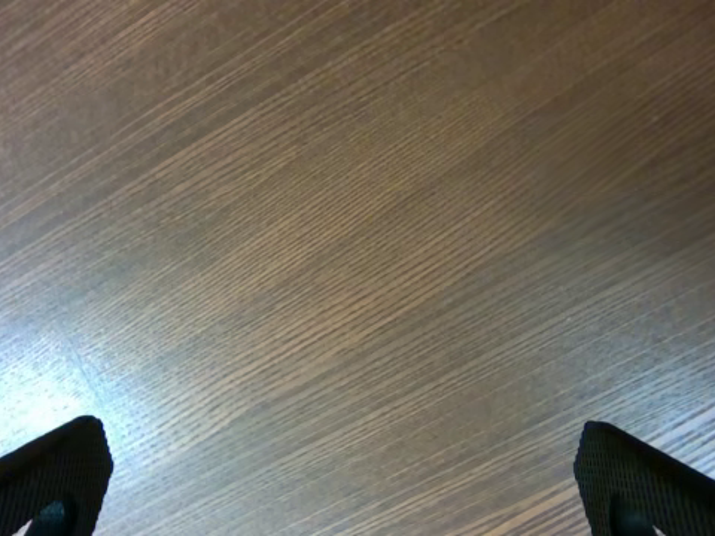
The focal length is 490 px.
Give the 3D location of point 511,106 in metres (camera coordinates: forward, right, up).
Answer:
(0.249, 0.079, 0.083)

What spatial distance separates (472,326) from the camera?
0.254 metres

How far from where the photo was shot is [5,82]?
26.4 cm

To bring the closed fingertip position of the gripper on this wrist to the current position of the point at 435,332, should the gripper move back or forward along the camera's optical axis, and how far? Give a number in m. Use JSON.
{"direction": "forward", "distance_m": 0.160}

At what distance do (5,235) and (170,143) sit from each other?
0.110 metres

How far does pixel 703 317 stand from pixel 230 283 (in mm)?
245

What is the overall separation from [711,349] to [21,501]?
0.290 metres

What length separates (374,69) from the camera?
0.252 m

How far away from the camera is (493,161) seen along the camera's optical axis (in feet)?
0.822

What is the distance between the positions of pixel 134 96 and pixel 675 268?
0.299m

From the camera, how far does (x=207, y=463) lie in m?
0.263

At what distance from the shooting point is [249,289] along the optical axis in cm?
25.9

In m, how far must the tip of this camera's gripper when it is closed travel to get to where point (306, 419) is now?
0.173

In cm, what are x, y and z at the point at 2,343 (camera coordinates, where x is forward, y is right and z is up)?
(26.8, -20.3, -4.3)

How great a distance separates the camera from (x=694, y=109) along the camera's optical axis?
0.245m

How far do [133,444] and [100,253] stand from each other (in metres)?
0.108

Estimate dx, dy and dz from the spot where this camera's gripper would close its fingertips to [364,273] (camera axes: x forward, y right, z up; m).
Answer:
(0.161, 0.006, 0.032)

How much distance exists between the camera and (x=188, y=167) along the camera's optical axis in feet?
0.851

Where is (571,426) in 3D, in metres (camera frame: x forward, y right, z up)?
(0.252, 0.111, -0.082)

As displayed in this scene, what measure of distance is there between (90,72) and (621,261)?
0.990ft

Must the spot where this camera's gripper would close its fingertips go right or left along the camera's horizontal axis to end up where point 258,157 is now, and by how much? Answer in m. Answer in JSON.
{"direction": "left", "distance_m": 0.050}

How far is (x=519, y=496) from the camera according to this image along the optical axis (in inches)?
10.04
